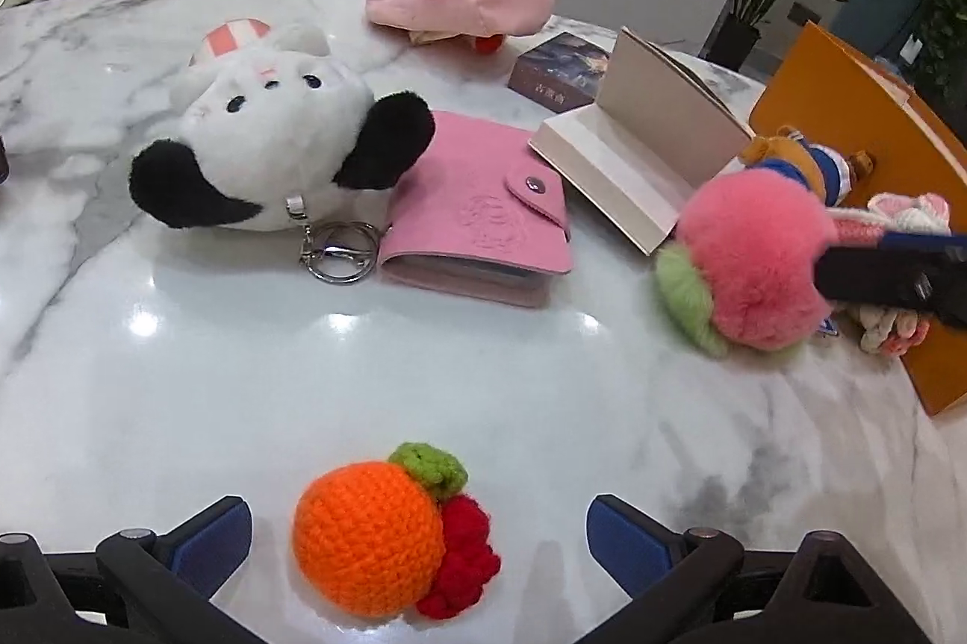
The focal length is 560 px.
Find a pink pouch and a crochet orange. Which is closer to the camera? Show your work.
Pink pouch: pixel (412, 1), depth ≈ 29.2 cm
Crochet orange: pixel (367, 524), depth ≈ 12.9 cm
Depths: 12.9 < 29.2
Closer to the camera: crochet orange
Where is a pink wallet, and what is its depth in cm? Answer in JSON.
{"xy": [479, 221], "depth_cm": 21.7}
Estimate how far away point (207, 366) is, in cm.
18.7
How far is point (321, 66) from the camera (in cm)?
18.1
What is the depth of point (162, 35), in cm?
30.1
